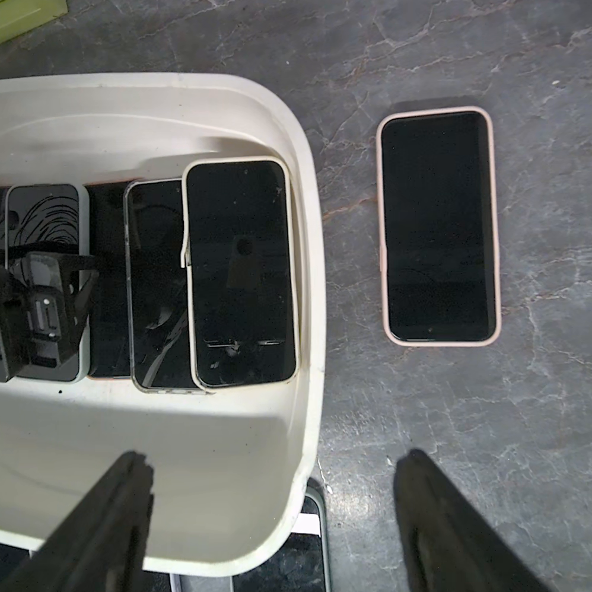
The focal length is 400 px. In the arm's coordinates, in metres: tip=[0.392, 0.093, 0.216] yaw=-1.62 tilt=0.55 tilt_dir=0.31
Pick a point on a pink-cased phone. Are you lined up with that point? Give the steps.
Pink-cased phone: pixel (438, 224)
Going straight down, the gripper lands at: (324, 354)
Gap right in the picture ≈ 0.072 m
Gap up in the picture ≈ 0.074 m
Picture right, in the arm's axes = (cos(yaw), sin(yaw)) = (cos(-1.62), sin(-1.62)) = (-0.049, -0.999)
Picture up, in the arm's axes = (-sin(yaw), cos(yaw)) = (0.999, -0.049)
Move = gap right × picture right + gap up × picture up = 0.072 × (-0.049, -0.999) + 0.074 × (0.999, -0.049) = (0.070, -0.076) m
New position = tip + move = (0.392, 0.093) + (0.070, -0.076) = (0.462, 0.017) m
Length of the move = √(0.070² + (-0.076)²) = 0.103 m
Lined up (within 0.02 m)? 0.103 ≥ 0.02, so no
